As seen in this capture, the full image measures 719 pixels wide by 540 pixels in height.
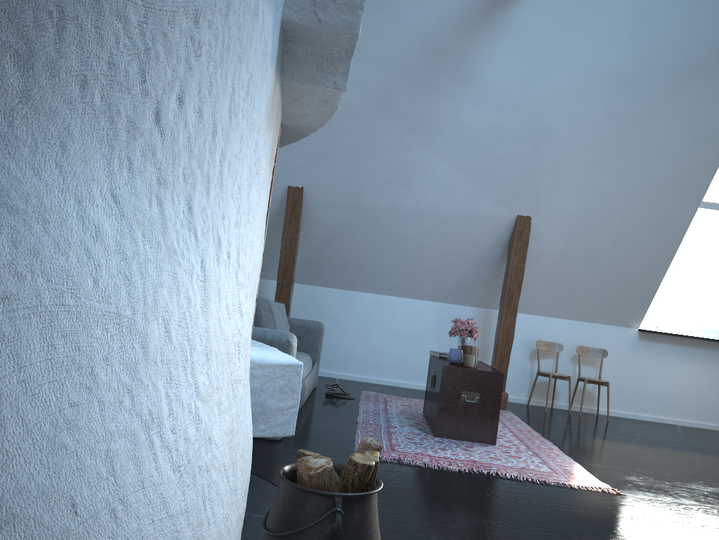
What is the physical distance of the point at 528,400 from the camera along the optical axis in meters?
6.63

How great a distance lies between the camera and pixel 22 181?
0.73 meters

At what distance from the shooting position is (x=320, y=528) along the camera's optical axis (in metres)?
1.73

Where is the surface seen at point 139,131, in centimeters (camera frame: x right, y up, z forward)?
(-33, 21, 93)

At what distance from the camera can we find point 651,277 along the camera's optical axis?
20.5 feet

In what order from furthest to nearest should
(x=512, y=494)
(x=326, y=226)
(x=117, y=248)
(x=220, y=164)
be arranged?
(x=326, y=226) > (x=512, y=494) > (x=220, y=164) > (x=117, y=248)

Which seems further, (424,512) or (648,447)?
(648,447)

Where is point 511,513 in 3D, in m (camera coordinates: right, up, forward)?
(0.68, -1.08, 2.77)

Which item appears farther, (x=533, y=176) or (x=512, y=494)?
(x=533, y=176)

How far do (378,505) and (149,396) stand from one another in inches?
79.0

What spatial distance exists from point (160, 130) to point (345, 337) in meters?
5.82

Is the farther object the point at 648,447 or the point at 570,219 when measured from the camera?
the point at 570,219

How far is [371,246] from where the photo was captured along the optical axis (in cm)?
636

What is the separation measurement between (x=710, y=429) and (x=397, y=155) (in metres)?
4.40

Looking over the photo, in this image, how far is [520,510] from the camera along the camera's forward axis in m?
2.83

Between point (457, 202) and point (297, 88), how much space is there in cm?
446

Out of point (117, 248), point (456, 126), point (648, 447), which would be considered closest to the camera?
point (117, 248)

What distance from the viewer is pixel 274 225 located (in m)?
6.32

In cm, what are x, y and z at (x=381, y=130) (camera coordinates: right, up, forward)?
(20, 125, 558)

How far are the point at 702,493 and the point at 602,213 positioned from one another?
291 centimetres

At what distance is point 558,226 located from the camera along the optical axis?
6.00 metres

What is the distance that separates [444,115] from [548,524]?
3.68 metres

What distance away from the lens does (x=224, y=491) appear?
1031mm
